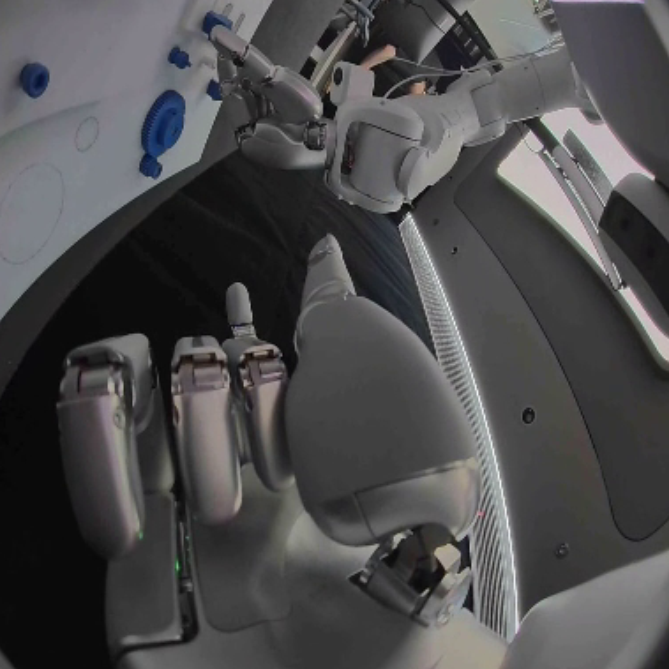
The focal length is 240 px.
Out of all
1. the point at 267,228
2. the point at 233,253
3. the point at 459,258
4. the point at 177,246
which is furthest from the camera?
the point at 459,258

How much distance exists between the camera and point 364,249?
1.800 m

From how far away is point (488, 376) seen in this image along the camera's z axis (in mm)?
1505

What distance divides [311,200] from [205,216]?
920 mm

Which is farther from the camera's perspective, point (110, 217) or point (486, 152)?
point (486, 152)

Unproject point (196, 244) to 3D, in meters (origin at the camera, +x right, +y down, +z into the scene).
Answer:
(-0.461, -0.241, 0.684)

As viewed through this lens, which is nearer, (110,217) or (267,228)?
(110,217)

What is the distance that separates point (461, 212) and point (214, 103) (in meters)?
2.757

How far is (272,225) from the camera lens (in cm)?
105.9

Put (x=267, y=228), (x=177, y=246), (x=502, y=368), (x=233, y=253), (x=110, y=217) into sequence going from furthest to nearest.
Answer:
(x=502, y=368)
(x=267, y=228)
(x=233, y=253)
(x=177, y=246)
(x=110, y=217)

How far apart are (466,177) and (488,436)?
8.039 ft

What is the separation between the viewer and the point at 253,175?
1.118 metres

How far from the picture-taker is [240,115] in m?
0.377

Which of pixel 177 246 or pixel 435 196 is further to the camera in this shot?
pixel 435 196

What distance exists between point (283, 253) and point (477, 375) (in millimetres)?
1495

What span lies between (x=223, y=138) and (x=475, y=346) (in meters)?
1.898

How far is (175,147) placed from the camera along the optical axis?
220 mm

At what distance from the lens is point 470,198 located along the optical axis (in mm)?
2283

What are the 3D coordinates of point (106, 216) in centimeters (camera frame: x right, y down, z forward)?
(-22.4, -9.2, 15.2)

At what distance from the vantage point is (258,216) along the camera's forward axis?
1006 mm

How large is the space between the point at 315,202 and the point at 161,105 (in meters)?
1.536

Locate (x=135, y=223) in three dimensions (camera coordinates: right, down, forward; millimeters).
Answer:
(-257, -114, 222)

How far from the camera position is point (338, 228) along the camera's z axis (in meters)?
1.621
